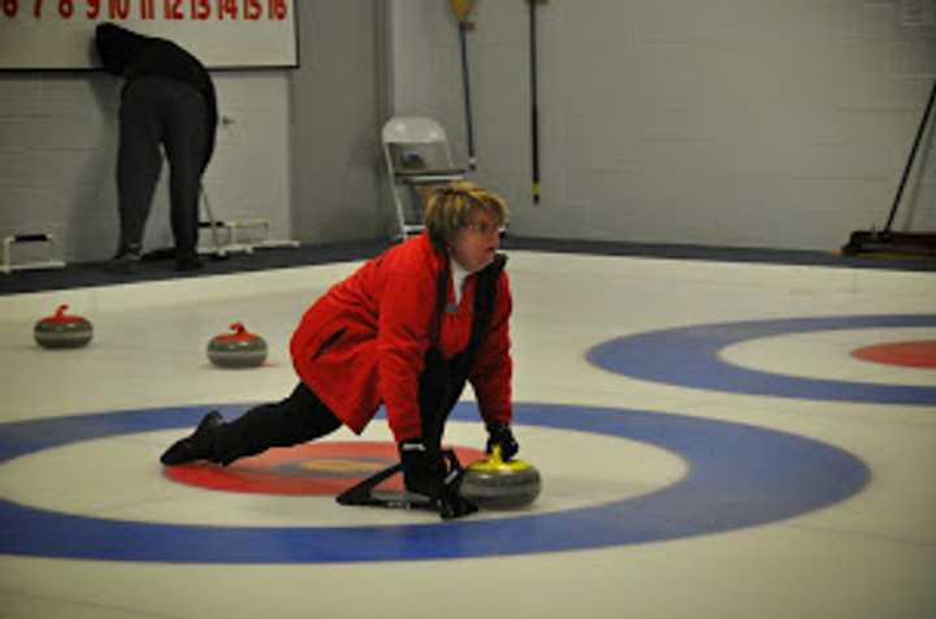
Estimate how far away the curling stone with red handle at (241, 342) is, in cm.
1404.7
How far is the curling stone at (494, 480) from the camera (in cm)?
883.6
